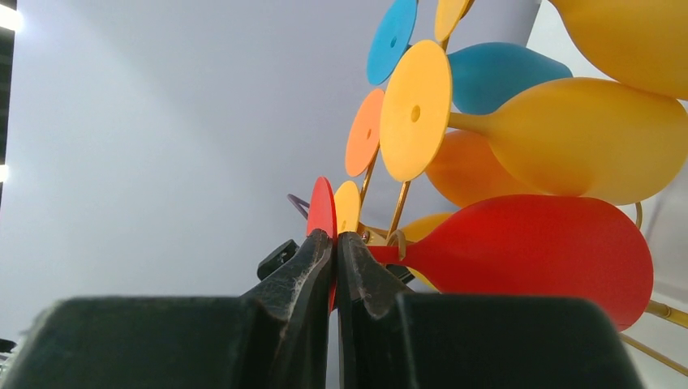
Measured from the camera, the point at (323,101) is 71 centimetres away.
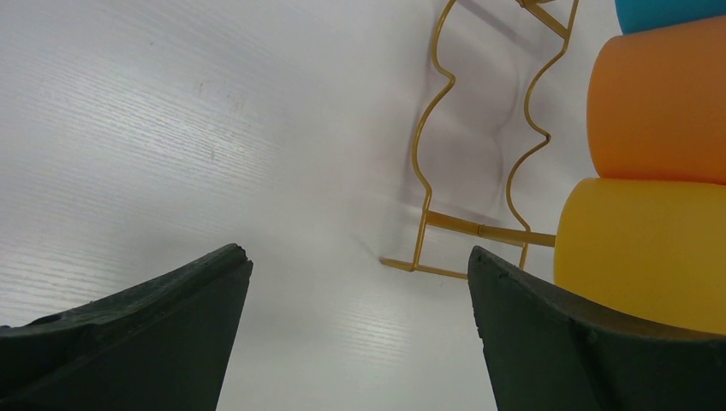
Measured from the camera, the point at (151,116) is 25 centimetres away.
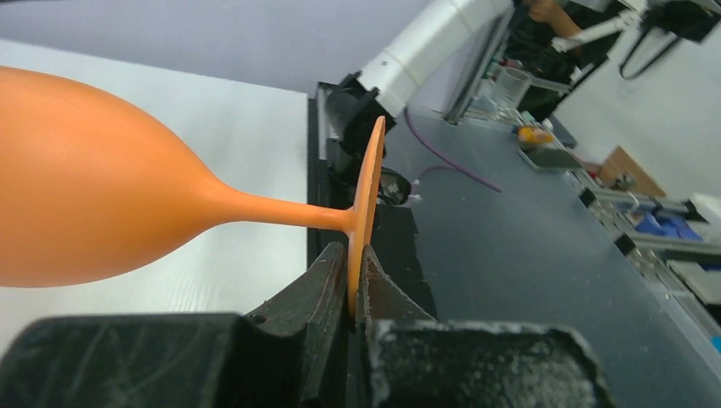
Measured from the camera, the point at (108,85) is 59 centimetres away.
